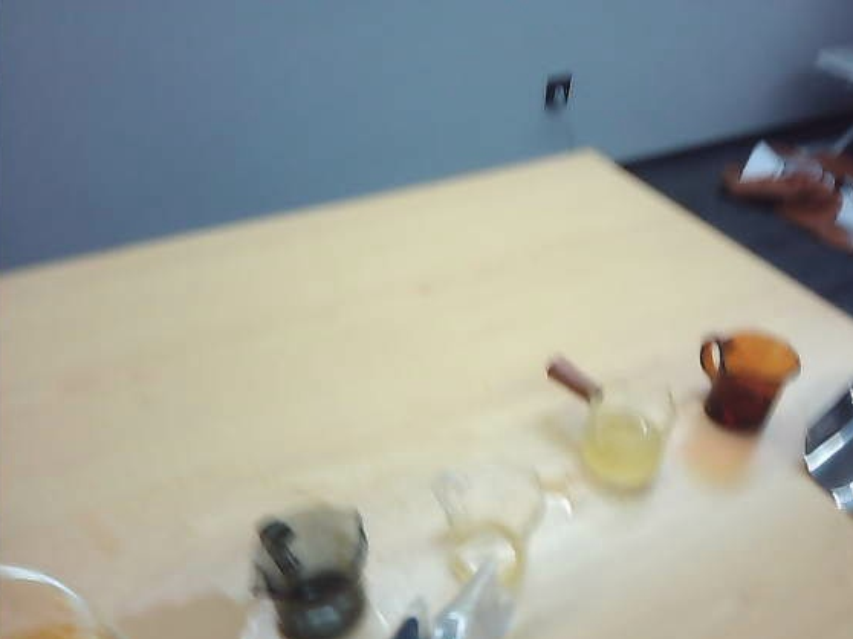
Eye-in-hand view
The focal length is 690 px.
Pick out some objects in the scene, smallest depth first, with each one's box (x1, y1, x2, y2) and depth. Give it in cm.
clear glass cup: [434, 465, 544, 587]; 46.9 cm
amber glass mug: [700, 332, 801, 431]; 51.8 cm
clear glass cup: [581, 384, 676, 492]; 53.5 cm

